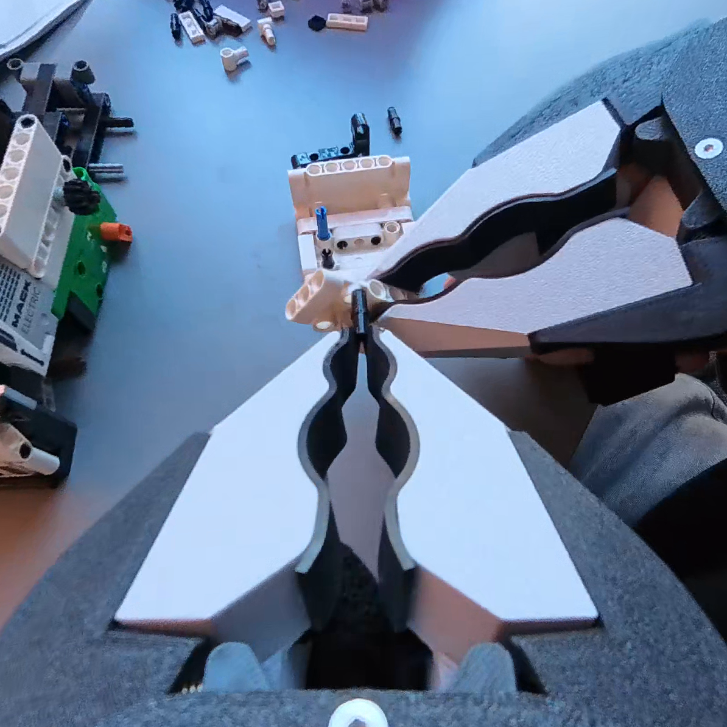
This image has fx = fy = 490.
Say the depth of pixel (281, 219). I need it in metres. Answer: 0.246m
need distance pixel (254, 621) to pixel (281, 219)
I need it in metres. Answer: 0.212m
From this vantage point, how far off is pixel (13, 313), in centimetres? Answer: 16.8cm
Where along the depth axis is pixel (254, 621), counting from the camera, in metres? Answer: 0.064m
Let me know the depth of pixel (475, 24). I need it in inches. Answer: 12.2in
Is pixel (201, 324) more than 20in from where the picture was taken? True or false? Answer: False
